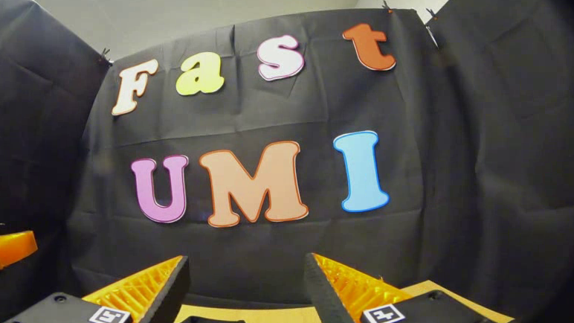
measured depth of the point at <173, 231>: 83.8 centimeters
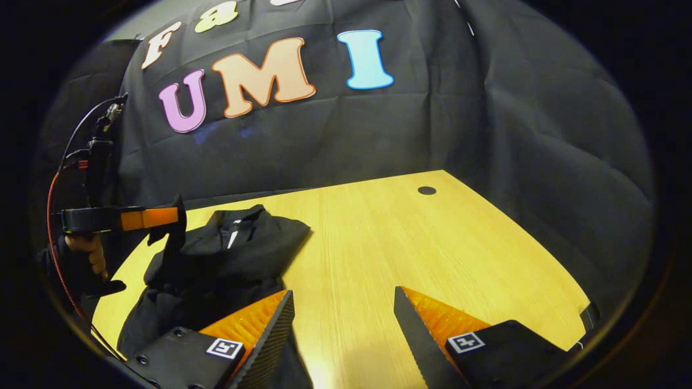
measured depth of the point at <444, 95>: 67.5 centimeters
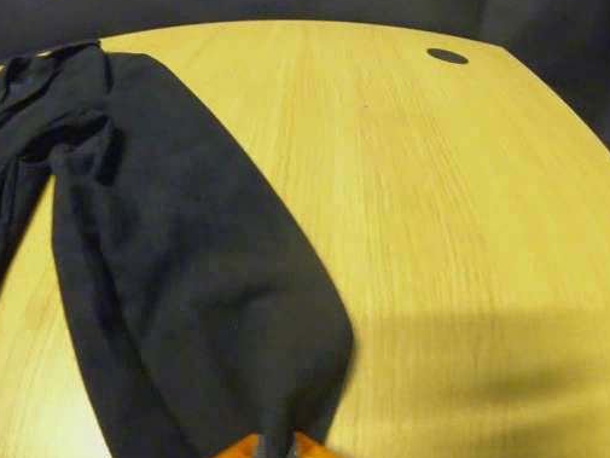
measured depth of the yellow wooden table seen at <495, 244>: 22.9 centimeters
